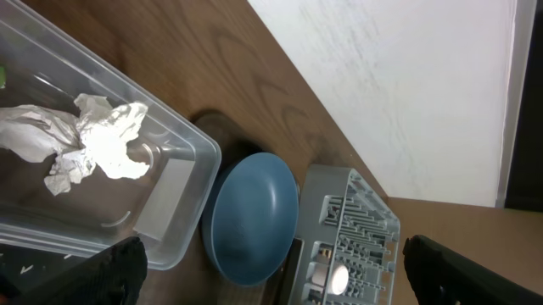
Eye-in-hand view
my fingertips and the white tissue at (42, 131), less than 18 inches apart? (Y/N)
Y

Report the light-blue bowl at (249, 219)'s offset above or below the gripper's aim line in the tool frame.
9.3 inches down

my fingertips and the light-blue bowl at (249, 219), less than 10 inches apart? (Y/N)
N

